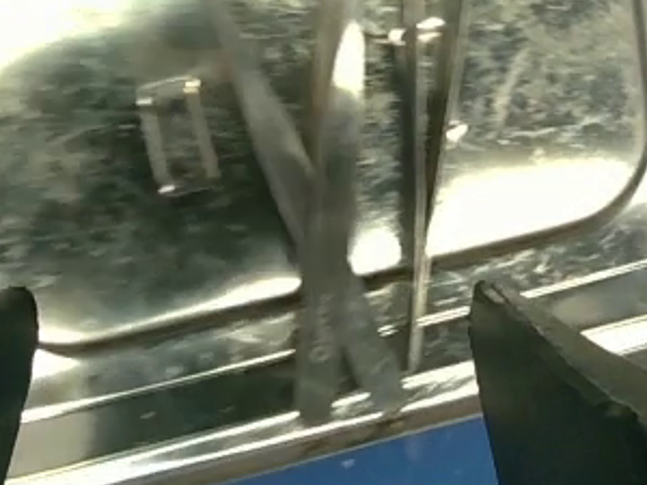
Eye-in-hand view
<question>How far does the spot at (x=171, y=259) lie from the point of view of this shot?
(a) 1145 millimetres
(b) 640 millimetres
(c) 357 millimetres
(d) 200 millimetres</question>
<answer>(d) 200 millimetres</answer>
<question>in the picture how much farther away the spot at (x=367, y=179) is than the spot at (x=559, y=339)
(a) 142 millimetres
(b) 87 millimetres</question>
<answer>(b) 87 millimetres</answer>
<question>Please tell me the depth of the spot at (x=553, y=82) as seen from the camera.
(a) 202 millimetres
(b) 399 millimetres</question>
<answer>(a) 202 millimetres</answer>
